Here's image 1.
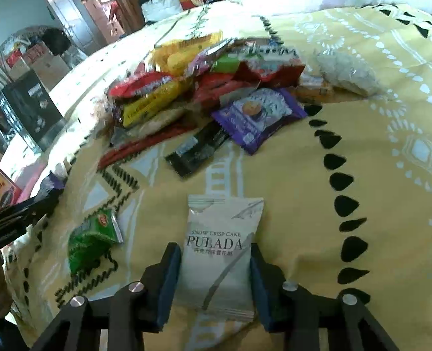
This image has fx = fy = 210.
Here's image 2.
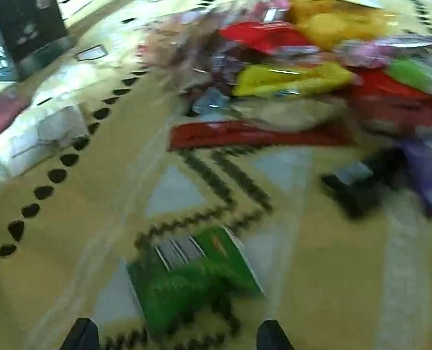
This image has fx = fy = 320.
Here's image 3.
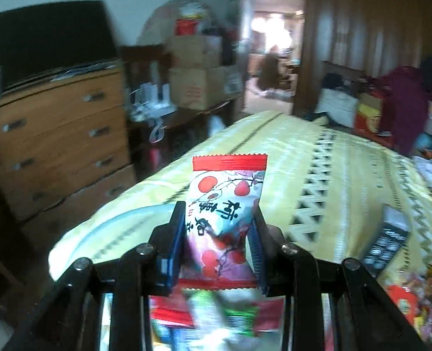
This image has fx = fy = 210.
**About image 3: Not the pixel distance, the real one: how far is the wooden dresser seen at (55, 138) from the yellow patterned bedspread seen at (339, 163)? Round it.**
125 cm

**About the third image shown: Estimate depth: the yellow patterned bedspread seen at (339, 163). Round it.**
82 cm

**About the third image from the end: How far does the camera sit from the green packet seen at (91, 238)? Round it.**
12 cm

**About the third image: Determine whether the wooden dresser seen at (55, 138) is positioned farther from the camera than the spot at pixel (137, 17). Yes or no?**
no

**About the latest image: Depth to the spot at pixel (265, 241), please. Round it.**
8 cm

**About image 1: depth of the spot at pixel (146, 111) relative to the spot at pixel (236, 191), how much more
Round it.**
7 cm

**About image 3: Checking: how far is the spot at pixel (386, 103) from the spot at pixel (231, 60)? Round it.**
147 cm

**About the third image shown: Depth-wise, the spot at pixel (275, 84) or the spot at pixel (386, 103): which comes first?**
the spot at pixel (386, 103)

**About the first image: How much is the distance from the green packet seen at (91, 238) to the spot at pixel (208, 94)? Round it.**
15 cm

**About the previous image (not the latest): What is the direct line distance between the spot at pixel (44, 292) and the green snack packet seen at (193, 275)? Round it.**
9 cm

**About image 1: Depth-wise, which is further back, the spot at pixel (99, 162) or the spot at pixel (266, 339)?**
the spot at pixel (99, 162)

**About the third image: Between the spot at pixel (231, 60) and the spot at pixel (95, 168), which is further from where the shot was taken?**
the spot at pixel (231, 60)

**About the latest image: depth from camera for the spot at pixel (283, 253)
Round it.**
8 cm

